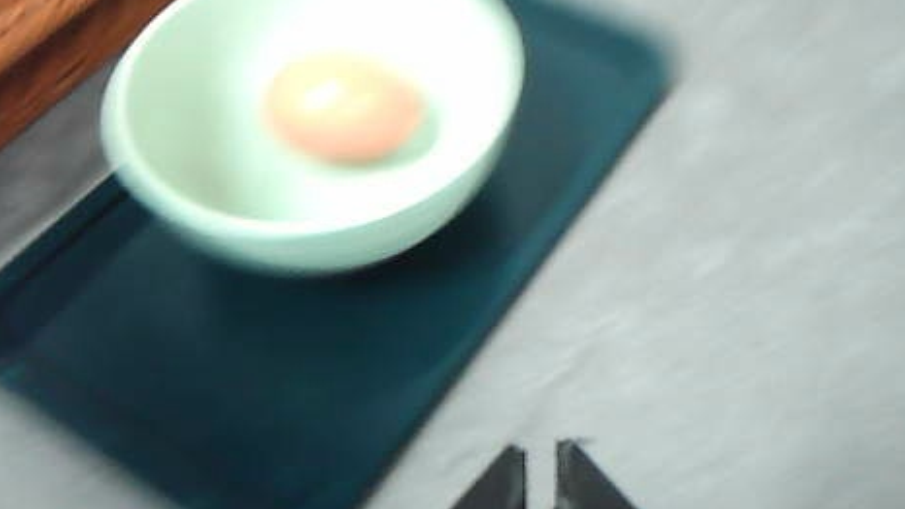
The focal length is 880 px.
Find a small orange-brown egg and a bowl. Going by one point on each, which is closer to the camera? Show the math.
Small orange-brown egg: at (344, 111), depth ≈ 31.7 cm
Bowl: at (428, 197), depth ≈ 27.5 cm
Comparison: 27.5 < 31.7
Closer: bowl
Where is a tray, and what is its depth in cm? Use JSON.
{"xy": [272, 403], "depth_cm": 29.5}
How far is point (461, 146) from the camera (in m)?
0.333
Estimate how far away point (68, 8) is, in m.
0.323
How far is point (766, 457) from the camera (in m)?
0.292
